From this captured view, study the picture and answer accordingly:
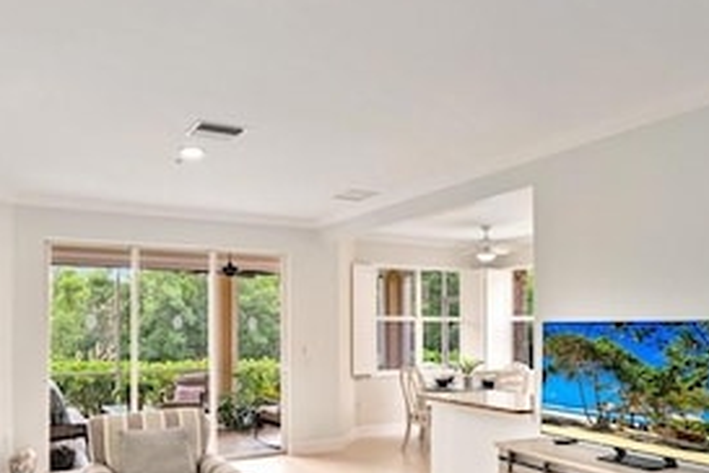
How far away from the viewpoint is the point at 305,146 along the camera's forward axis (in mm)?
4087

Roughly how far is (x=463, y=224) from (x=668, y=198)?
11.7 ft

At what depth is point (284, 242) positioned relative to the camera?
22.2 ft

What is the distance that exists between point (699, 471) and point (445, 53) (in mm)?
2300

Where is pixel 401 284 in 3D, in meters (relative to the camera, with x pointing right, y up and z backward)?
(0.53, -0.66, -7.97)

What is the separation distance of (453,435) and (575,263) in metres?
1.76

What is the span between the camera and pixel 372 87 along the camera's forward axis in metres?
3.15

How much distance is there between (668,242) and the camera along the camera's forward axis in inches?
138

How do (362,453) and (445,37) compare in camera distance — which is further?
(362,453)

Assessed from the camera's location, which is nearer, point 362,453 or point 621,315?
point 621,315

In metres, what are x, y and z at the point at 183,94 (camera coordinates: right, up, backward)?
(-0.86, 0.67, -3.11)

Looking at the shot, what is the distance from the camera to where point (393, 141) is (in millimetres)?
4081

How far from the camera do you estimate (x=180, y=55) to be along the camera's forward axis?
2.68 meters

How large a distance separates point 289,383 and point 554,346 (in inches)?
143

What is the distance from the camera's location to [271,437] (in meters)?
7.17

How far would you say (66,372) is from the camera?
223 inches

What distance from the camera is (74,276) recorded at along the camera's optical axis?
18.7ft

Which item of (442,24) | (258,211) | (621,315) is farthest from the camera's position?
(258,211)

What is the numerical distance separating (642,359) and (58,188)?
4372mm

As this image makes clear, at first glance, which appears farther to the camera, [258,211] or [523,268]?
[523,268]

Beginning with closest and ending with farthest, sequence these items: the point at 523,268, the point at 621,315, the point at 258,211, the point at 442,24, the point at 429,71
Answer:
the point at 442,24 → the point at 429,71 → the point at 621,315 → the point at 258,211 → the point at 523,268

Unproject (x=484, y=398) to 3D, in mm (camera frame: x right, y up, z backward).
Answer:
(976, -1295, -4905)

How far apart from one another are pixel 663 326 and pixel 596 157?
1.12 metres
